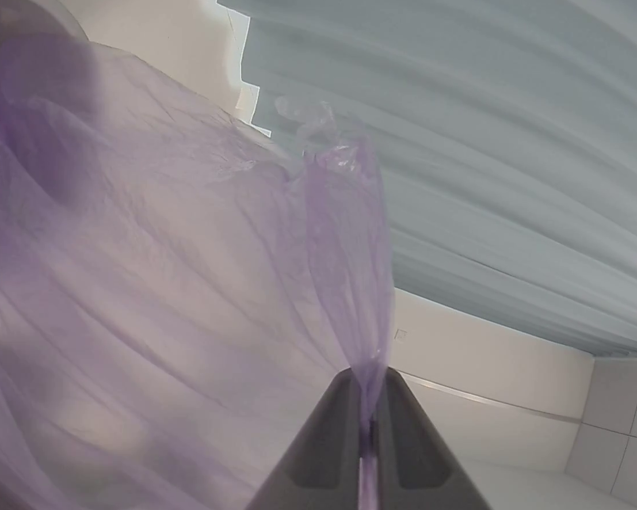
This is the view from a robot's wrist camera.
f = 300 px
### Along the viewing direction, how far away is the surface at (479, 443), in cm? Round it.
199 centimetres.

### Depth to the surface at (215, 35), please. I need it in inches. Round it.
23 inches.

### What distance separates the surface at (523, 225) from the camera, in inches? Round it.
31 inches.

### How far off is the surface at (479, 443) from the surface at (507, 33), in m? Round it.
2.70 metres.

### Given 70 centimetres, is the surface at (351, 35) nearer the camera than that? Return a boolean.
True

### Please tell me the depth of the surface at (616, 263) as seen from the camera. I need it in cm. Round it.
72 centimetres.

